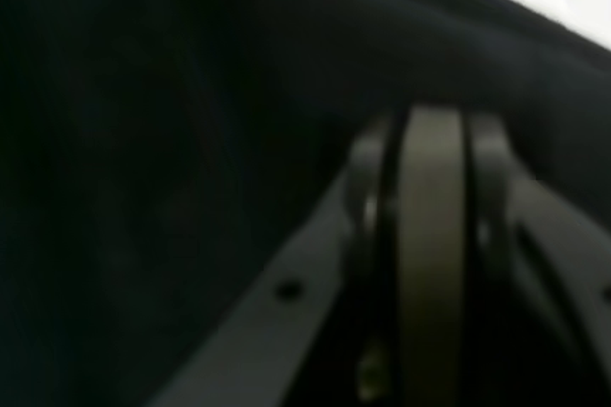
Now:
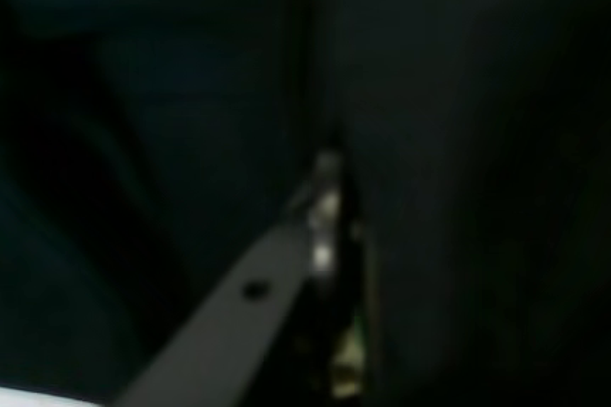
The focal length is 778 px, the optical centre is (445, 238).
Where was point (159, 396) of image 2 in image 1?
on the gripper
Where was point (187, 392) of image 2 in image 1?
on the gripper
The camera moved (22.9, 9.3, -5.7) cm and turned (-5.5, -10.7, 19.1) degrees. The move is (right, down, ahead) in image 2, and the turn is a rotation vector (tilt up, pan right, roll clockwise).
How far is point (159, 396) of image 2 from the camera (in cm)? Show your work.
Same point in image 1: it moves with the camera, so can't triangulate
Depth by eye ~ 6.9 cm
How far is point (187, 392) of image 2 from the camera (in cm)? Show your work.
Same point in image 1: it moves with the camera, so can't triangulate
Depth by eye ~ 6.9 cm
